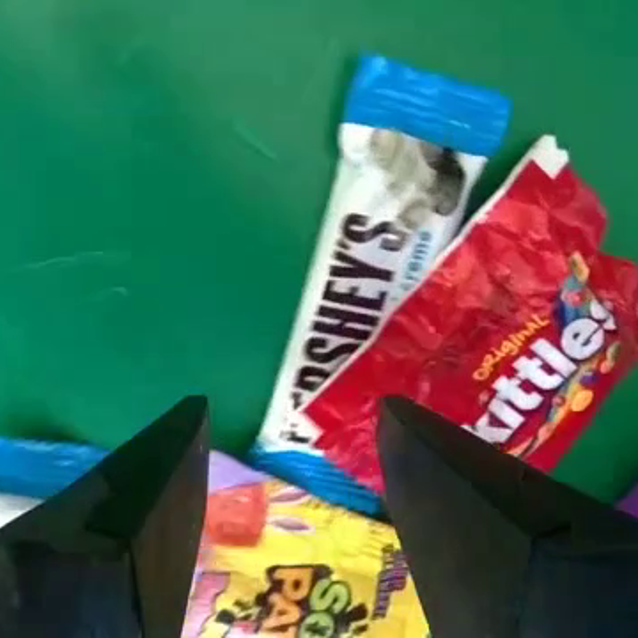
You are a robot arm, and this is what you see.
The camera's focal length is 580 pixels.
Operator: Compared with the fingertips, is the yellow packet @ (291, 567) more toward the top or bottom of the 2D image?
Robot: bottom
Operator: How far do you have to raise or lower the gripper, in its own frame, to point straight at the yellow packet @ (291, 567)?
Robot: 4.8 cm down
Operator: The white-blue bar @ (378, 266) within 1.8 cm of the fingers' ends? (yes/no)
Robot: no
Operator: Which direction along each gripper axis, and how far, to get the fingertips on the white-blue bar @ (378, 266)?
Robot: 1.7 cm to the right, 2.5 cm up, 2.2 cm forward
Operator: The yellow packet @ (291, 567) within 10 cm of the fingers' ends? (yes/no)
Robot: yes
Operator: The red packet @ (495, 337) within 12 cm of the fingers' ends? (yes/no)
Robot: yes
